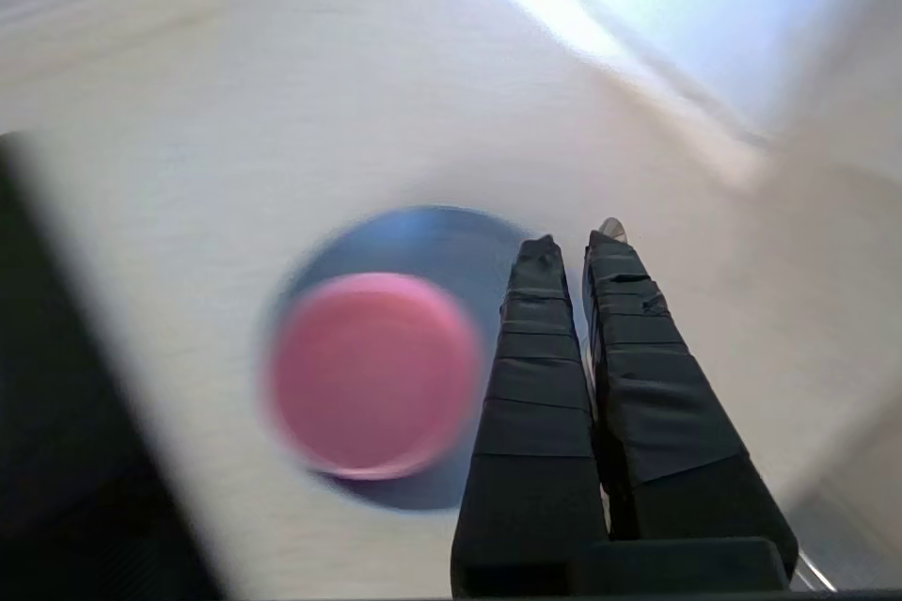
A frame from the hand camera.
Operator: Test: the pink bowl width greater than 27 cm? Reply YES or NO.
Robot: NO
